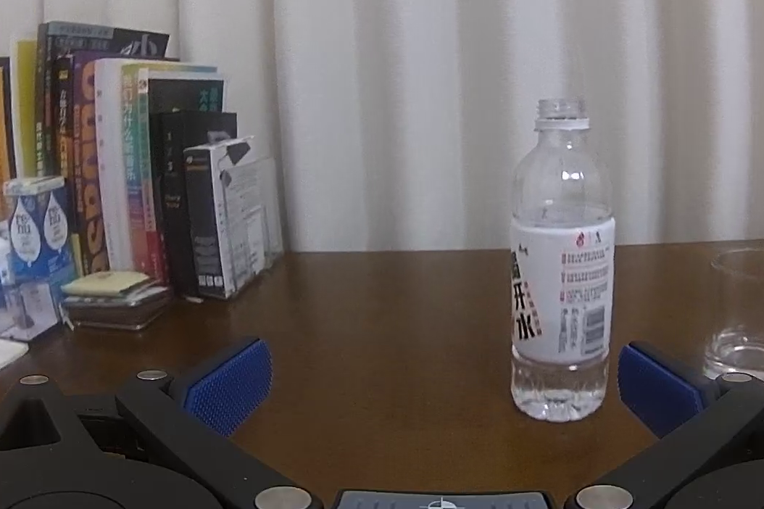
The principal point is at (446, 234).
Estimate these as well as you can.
<question>What are the coordinates, in meters, of the bottle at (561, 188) in a camera-centered frame with axes x right, y down, z forward?</question>
<answer>(0.061, -0.016, 0.270)</answer>
